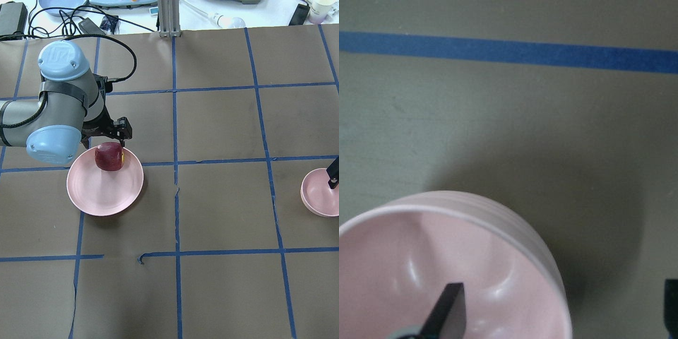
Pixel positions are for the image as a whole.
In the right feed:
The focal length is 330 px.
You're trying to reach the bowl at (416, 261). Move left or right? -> Easy: left.
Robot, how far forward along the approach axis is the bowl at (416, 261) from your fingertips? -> Approximately 3.7 centimeters.
